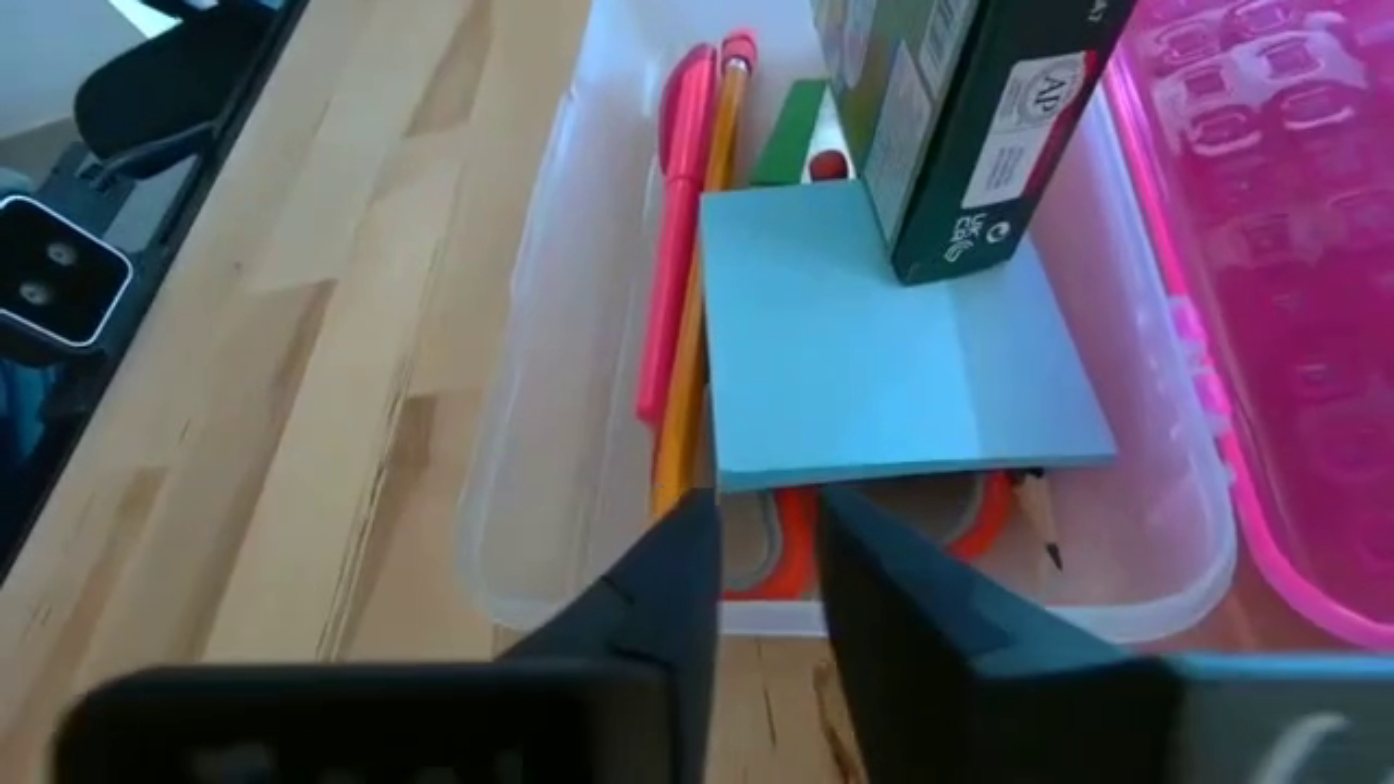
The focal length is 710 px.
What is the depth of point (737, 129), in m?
0.217
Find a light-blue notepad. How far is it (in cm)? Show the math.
Position in the image: (883, 380)
Edges: (709, 343), (1058, 316)
Size in the image = sqrt((1058 - 709)^2 + (343 - 316)^2) = 350 px
True size ≈ 7.3 cm
Distance from the camera = focal length * true size / size in the image = 710 * 7.3 / 350 = 14.8 cm
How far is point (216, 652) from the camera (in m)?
0.184
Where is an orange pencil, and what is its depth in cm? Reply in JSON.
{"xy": [680, 434], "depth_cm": 16.4}
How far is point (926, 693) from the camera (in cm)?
6.6
